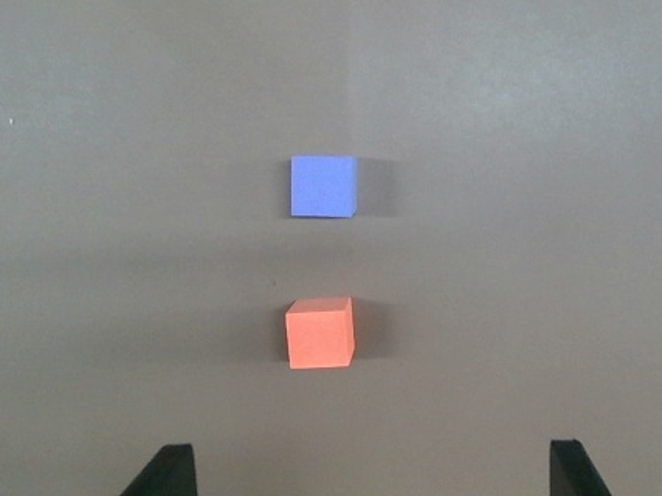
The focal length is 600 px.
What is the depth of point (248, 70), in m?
0.642
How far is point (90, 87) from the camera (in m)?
0.646
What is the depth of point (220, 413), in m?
0.703
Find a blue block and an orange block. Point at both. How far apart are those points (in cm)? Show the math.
Blue block: at (324, 180), depth ≈ 59.8 cm
Orange block: at (318, 323), depth ≈ 62.4 cm
Gap across the image ≈ 14.6 cm
Depth gap = 62.4 - 59.8 = 2.6 cm
Total distance = sqrt(gap across the image^2 + depth gap^2) = sqrt(14.6^2 + 2.6^2) = 14.8 cm
